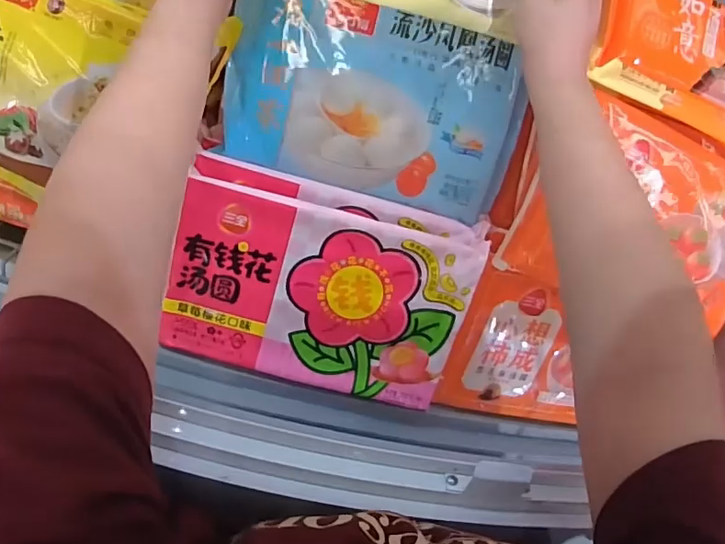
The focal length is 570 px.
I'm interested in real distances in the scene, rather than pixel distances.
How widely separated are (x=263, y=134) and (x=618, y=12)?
0.30 metres

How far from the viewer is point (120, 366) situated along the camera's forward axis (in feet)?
0.72

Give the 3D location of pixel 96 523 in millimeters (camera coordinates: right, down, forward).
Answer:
(-91, 96, 177)

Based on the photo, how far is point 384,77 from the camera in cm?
43.0

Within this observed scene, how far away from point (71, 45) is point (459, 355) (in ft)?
1.40

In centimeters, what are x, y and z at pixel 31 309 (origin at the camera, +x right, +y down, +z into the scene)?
(-13.0, 1.9, 19.9)

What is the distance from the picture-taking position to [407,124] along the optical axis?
0.45 m

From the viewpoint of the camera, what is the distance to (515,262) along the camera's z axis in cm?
46.4

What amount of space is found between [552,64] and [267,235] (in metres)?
0.26

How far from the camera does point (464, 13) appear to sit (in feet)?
1.29

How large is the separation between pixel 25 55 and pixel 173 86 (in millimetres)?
203

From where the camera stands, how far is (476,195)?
1.574ft

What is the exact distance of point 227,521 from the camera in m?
0.26

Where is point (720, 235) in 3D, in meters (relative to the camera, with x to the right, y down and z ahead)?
(0.328, -0.019, 0.441)

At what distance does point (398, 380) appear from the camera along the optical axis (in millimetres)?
505

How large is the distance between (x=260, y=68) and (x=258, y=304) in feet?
0.64

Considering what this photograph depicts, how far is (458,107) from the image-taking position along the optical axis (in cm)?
44.2
